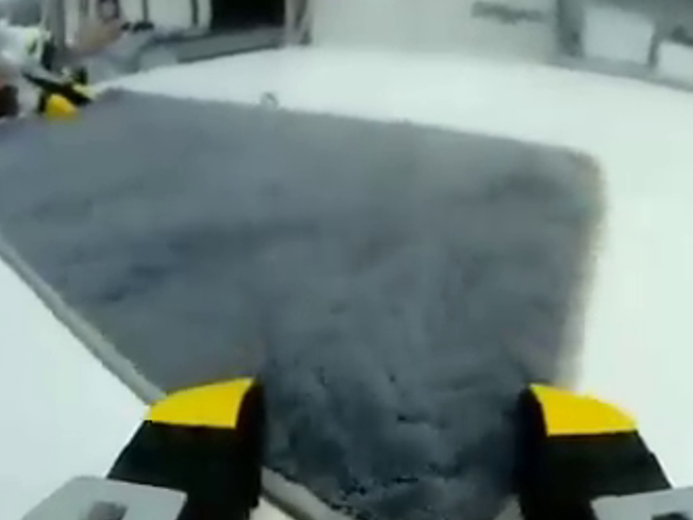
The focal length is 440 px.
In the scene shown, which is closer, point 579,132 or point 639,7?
point 579,132

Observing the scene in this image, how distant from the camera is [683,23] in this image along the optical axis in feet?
5.604

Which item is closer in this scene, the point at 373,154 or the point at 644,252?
the point at 644,252

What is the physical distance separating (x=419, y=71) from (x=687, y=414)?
0.735m

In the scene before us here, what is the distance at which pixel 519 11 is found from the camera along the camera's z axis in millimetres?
2219

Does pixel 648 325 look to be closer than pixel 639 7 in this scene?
Yes

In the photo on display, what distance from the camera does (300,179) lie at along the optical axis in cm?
27.3

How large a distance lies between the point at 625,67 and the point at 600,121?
1.903 metres

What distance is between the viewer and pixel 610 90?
61.2cm

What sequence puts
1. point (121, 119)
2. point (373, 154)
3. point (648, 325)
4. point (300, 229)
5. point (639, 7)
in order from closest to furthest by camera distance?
point (648, 325)
point (300, 229)
point (373, 154)
point (121, 119)
point (639, 7)

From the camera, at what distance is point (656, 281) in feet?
0.586

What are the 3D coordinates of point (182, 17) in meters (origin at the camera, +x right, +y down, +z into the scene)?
(-1.783, -2.447, 3.887)

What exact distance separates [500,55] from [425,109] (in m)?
2.396

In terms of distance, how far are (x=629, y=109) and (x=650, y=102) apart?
109 mm

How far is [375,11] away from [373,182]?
285.8cm

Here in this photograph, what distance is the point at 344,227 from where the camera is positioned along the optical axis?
21.6 centimetres

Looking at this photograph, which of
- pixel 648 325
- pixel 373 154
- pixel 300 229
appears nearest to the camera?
pixel 648 325

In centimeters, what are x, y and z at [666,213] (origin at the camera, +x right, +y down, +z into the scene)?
(21.4, -2.3, 24.0)

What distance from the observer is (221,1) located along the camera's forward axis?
3455 millimetres

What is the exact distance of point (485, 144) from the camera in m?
0.343

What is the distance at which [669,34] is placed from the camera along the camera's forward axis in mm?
1791

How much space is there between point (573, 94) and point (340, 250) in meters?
0.567

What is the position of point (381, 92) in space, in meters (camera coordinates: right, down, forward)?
(0.046, -0.222, 0.556)
